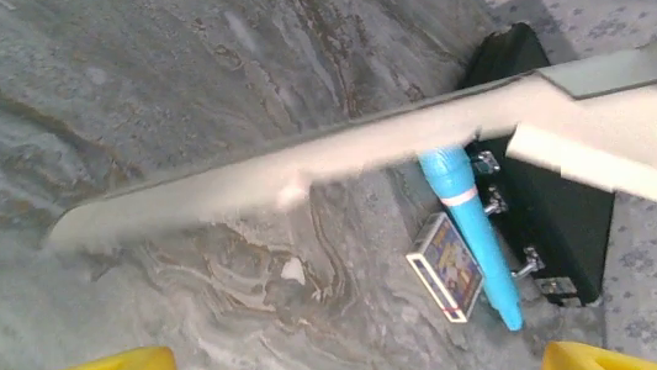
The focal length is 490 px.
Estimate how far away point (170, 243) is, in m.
0.291
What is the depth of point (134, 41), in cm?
29.8
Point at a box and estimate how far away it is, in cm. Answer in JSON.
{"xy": [440, 259], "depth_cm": 44.7}
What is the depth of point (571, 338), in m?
0.650
